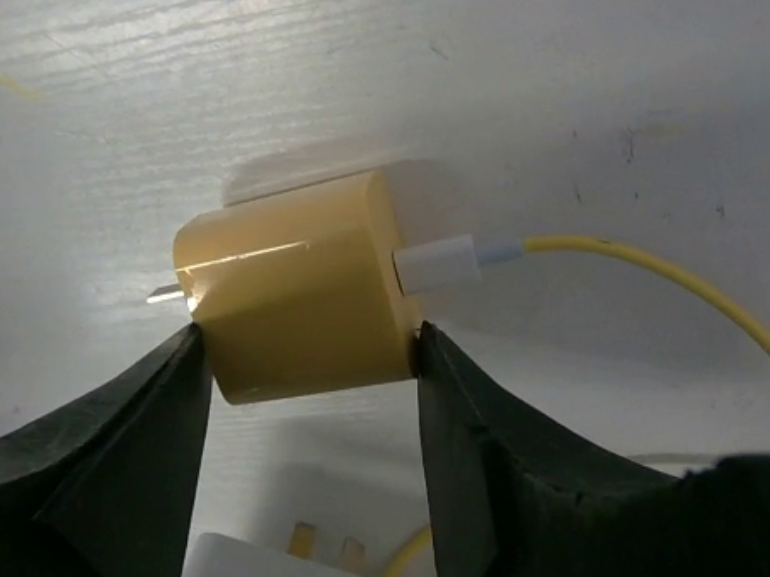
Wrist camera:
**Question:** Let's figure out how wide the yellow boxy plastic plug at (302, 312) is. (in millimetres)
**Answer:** Looks like 42 mm.

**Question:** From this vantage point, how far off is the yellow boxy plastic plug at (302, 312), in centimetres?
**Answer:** 13.4 cm, roughly.

